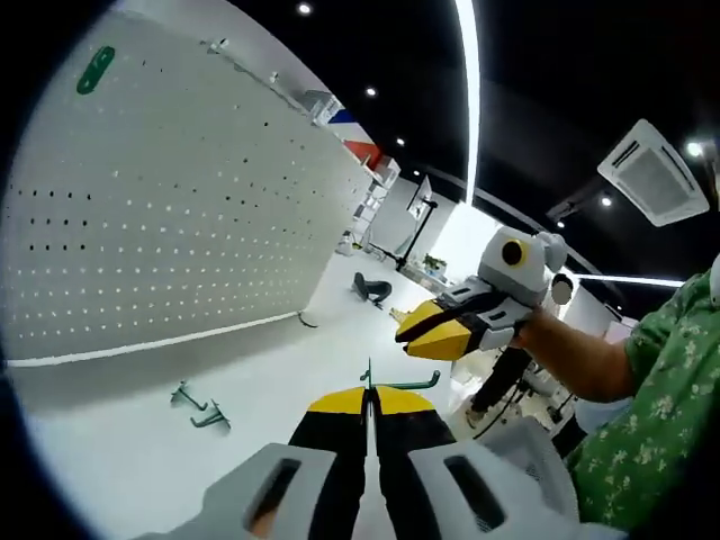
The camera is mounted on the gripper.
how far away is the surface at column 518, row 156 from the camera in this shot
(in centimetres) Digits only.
261.8
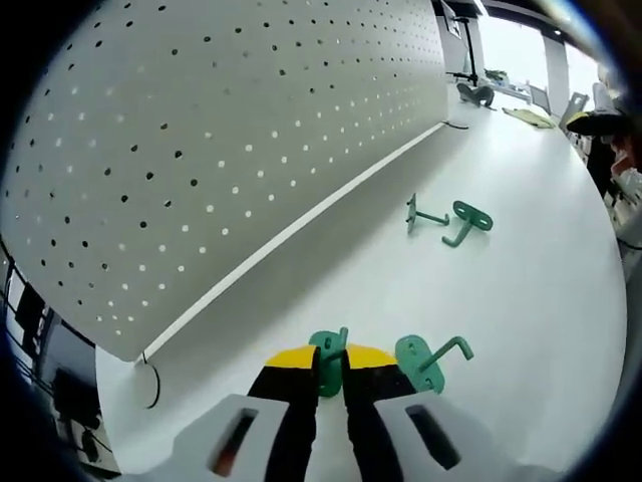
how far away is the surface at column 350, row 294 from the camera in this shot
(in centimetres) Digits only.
15.7
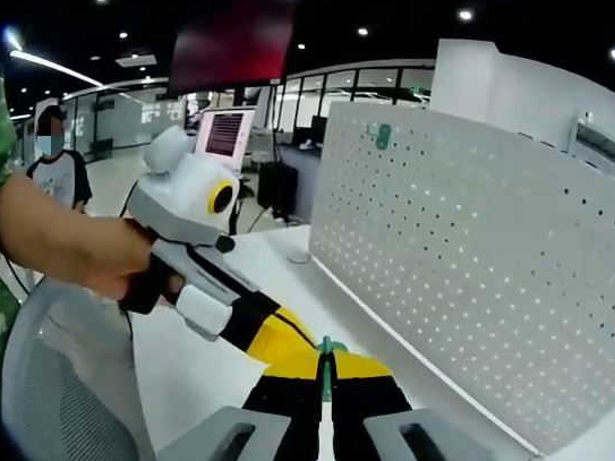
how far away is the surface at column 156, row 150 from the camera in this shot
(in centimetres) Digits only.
13.4
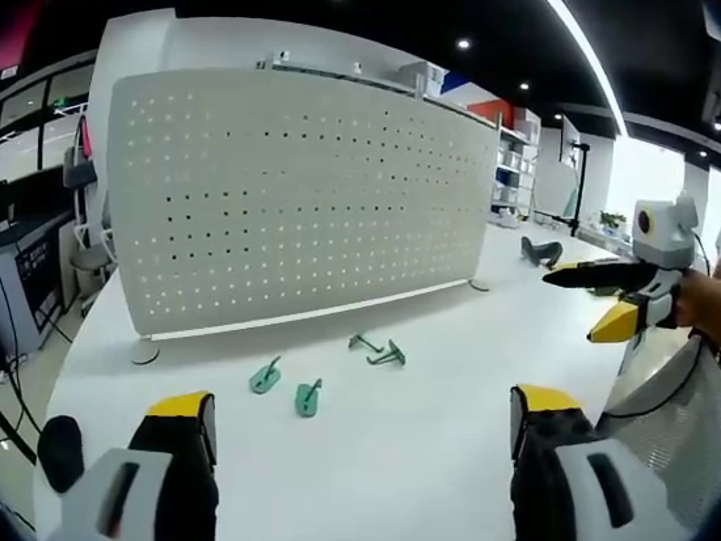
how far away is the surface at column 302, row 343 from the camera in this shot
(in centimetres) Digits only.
38.3
